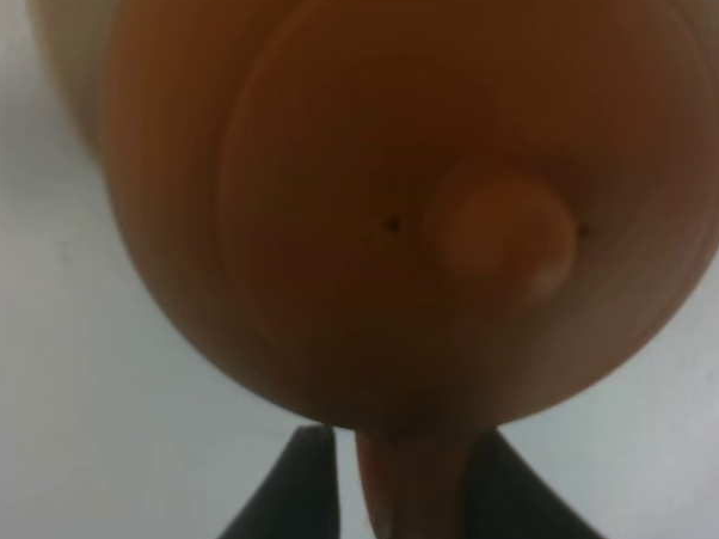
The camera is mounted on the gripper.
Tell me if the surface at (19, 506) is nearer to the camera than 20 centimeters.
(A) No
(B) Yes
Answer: B
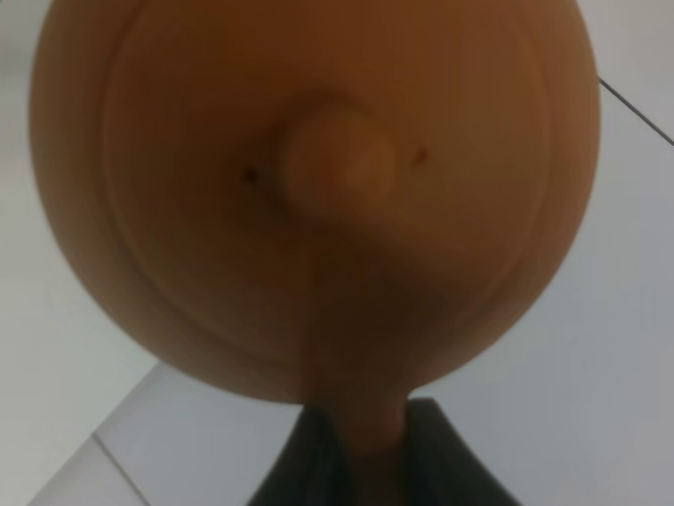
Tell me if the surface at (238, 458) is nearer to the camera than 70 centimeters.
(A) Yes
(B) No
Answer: A
